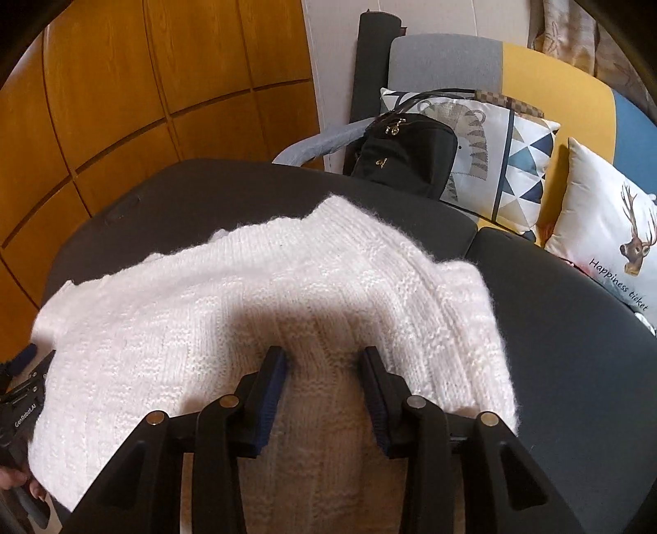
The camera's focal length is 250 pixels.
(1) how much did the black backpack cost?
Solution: Can't tell from the photo.
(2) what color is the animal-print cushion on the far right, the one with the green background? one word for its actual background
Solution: White
(3) Which would the camera see as farther away: the point at (136, 409) or the point at (210, 216)?
Solution: point at (210, 216)
(4) Depth-wise, which is further back, the point at (151, 129) or the point at (150, 357)?
Solution: point at (151, 129)
(5) How far apart are the black zipped bag seen at (407, 160) and the point at (174, 422) in real space, point to point in millimeters? Digits only.
Solution: 634
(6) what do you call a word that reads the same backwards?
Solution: A palindrome
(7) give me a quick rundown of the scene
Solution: A cream knitted garment or cloth is spread on a dark padded seat, with black gripper jaws in front of it. Behind it are a black bag, two printed cushions and a backrest in grey, yellow and blue. There's orange-brown wood-look panelling on the left.
(8) What's the distance from my viewpoint to the black zipped bag seen at (407, 160) in millimeters? Digits only.
Solution: 529
